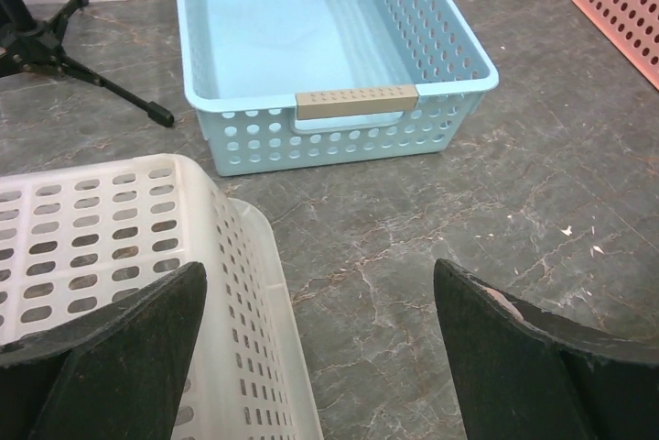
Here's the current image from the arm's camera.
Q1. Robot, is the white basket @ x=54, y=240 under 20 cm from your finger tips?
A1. Yes

